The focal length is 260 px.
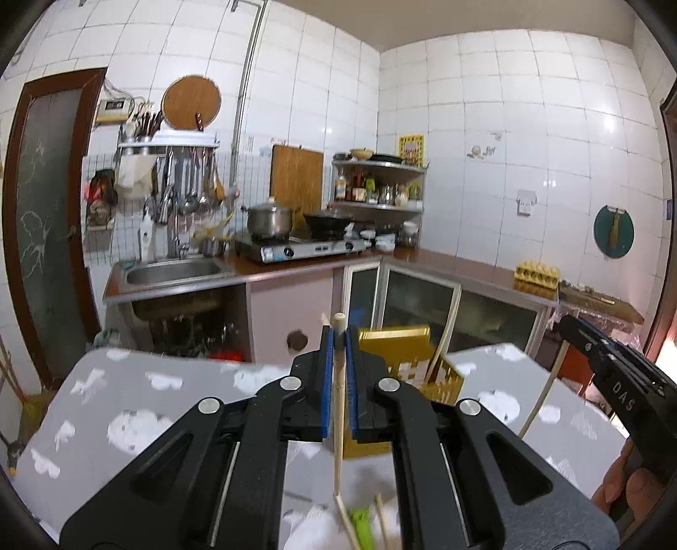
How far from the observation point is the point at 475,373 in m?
0.479

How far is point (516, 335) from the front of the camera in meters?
1.116

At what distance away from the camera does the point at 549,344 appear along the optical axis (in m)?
1.272

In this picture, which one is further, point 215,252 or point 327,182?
point 327,182

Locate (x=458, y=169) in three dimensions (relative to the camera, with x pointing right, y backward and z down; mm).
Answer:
(908, -1735, -765)

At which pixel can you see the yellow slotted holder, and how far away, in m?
(416,360), 0.355 m

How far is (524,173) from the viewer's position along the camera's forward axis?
137.4cm

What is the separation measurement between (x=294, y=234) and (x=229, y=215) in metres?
0.424

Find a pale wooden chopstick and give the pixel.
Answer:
[337,423]

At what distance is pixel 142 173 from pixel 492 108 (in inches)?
89.35

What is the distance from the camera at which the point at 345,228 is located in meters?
1.736

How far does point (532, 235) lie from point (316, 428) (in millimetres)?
1903

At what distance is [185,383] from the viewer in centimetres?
38.3

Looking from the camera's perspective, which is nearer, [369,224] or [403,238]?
[403,238]

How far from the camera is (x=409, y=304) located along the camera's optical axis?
5.251 feet

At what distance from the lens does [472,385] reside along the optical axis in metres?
0.445

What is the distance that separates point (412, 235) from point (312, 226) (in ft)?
2.815

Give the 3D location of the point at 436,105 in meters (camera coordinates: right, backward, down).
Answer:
(0.803, -1.743, -1.355)

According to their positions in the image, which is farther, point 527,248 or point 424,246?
point 424,246
